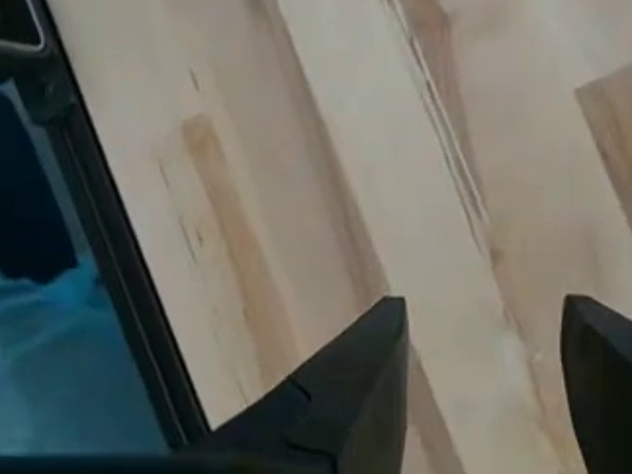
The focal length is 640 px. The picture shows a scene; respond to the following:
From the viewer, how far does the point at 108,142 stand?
283 mm

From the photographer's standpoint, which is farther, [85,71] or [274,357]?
[85,71]

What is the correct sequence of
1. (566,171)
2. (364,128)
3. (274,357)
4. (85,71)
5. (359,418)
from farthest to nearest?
(85,71) → (274,357) → (364,128) → (566,171) → (359,418)

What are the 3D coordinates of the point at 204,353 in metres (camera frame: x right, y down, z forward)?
(-0.044, 0.047, 0.274)

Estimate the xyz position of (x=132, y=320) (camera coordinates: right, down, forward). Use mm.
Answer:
(-75, 35, 286)

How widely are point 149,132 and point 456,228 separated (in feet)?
0.44

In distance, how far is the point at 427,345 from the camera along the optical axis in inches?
9.33

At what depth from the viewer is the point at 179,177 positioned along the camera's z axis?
27.1 centimetres

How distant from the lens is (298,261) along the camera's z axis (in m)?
0.25

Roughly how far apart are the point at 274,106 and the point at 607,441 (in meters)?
0.20

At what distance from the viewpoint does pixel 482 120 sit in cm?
22.1

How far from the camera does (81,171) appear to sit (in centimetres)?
28.9

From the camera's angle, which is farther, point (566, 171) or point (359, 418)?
point (566, 171)

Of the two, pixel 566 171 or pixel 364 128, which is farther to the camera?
pixel 364 128

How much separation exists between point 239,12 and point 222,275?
0.10 meters

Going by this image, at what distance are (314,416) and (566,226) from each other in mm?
172

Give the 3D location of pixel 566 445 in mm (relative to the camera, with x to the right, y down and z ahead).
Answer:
(90, 76, 220)

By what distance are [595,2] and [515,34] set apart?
2.9 centimetres

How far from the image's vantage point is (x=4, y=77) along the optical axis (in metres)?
0.27

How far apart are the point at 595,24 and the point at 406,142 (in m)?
0.08

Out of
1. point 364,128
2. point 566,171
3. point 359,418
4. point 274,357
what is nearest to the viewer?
point 359,418

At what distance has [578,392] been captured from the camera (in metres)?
0.09

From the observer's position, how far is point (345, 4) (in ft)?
0.78
